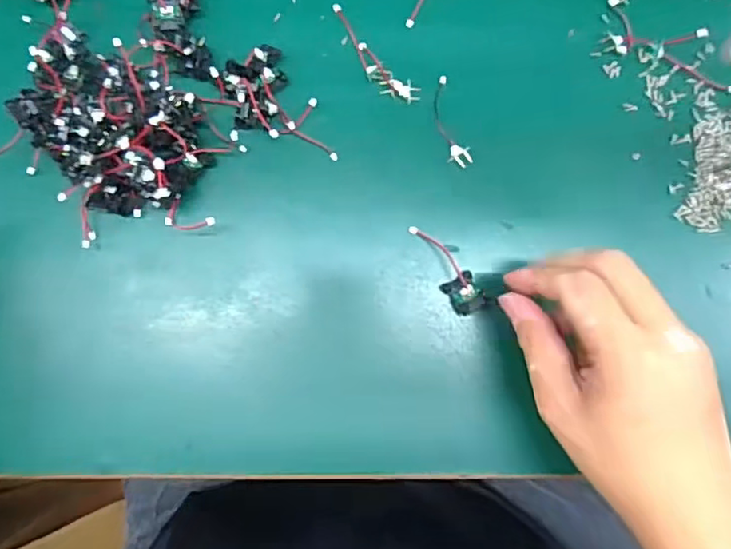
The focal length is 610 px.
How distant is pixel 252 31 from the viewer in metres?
0.409

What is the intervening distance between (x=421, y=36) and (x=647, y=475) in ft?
0.952

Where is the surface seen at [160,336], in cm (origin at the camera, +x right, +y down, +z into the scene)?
(-13.7, 4.1, 40.4)

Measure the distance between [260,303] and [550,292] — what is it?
0.580 ft

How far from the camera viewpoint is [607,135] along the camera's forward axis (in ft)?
1.412

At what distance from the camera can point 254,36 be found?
409 mm

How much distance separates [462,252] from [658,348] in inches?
5.22

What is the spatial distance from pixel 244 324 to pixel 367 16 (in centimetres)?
22.9

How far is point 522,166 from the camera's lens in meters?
0.425

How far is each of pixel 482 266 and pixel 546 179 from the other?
0.244 feet

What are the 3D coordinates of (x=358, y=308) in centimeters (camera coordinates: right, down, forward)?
(-0.6, 2.1, 40.8)

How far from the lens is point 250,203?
16.03 inches

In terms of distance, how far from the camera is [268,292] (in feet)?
1.331

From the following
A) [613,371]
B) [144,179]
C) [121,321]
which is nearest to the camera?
[613,371]

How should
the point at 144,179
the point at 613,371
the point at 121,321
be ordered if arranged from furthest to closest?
the point at 121,321, the point at 144,179, the point at 613,371

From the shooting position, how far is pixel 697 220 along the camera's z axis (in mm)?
429

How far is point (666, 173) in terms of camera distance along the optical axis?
431mm

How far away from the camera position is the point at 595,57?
430 mm

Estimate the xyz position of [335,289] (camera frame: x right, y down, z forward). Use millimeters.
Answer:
(-21, 9, 408)

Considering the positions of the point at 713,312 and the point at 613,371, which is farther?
the point at 713,312

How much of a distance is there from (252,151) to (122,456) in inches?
8.50

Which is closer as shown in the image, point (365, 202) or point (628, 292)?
point (628, 292)

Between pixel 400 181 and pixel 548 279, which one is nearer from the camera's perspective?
pixel 548 279
